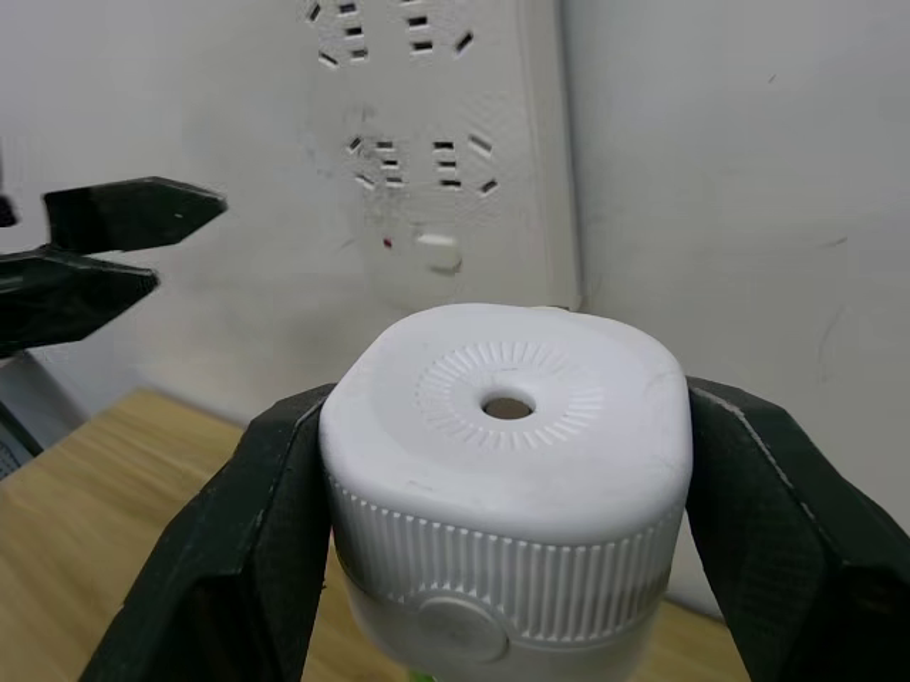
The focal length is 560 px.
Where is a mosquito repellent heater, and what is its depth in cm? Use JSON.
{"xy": [506, 446], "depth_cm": 7.8}
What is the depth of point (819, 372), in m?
0.180
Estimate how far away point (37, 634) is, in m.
0.352
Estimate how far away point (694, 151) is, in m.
0.162
